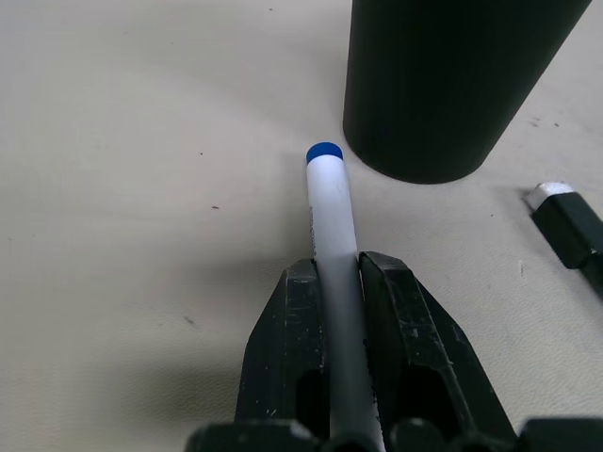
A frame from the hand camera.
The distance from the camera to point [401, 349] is 6.3cm.
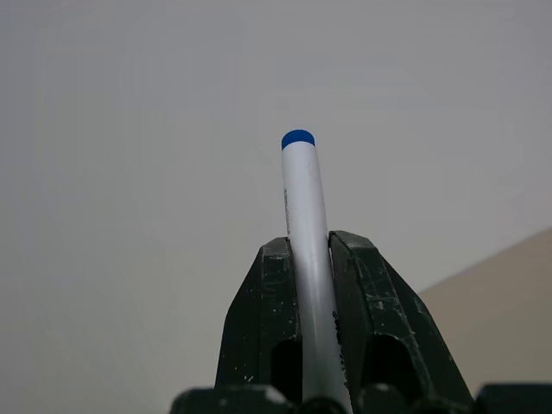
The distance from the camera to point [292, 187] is 10.9cm.
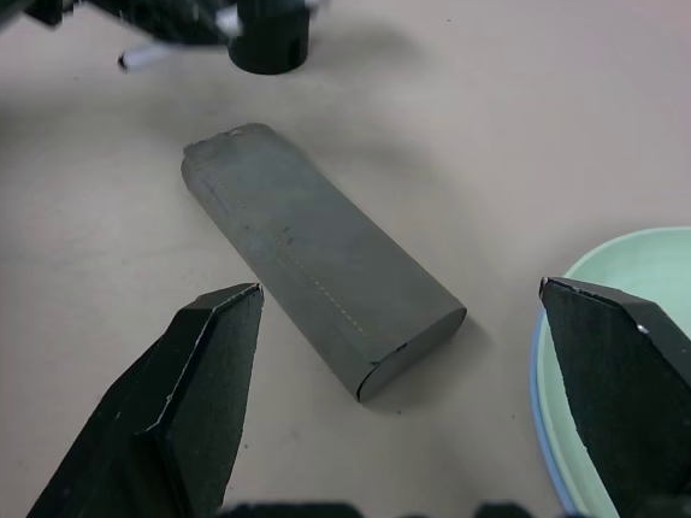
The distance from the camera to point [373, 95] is 33.2cm.
